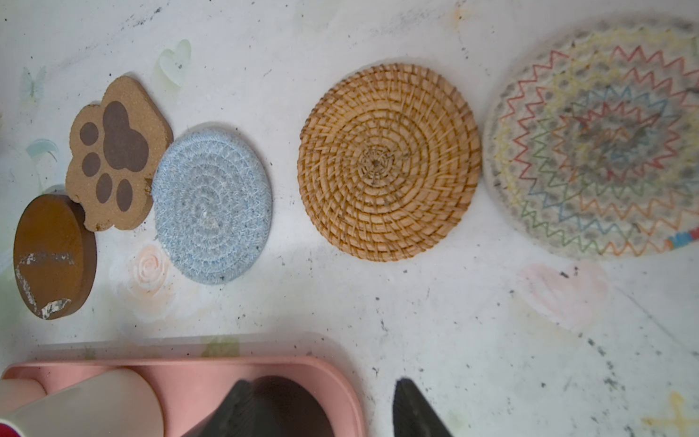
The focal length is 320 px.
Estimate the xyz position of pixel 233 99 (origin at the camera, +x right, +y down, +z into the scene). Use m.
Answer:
(-0.086, -0.081, 0.225)

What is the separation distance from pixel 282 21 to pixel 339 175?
0.11 meters

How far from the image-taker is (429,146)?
0.587 feet

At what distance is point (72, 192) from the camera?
268 mm

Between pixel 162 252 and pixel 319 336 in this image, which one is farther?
pixel 162 252

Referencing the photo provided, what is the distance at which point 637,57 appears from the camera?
0.16 metres

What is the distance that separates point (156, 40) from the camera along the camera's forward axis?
248 mm

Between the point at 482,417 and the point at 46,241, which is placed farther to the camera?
the point at 46,241

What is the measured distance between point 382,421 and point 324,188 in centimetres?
13.5

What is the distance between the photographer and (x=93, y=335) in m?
0.27

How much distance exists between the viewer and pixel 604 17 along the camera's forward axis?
0.16 m

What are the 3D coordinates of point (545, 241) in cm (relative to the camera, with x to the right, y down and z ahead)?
(9.5, 1.0, 16.5)

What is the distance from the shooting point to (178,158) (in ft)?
0.76

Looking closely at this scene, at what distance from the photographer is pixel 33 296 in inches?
10.94

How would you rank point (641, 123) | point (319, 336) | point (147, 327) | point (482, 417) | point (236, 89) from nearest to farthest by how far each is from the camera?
point (641, 123)
point (482, 417)
point (319, 336)
point (236, 89)
point (147, 327)

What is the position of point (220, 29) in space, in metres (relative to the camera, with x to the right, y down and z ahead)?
(-0.098, -0.132, 0.229)

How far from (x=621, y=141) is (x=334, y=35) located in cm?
16.1

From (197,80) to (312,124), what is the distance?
110 millimetres

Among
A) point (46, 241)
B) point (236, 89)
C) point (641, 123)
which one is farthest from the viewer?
point (46, 241)

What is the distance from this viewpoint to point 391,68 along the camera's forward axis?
0.18m

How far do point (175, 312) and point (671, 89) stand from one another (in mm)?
316

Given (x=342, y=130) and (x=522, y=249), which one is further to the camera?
(x=342, y=130)

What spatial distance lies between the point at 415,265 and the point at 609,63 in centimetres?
12.8
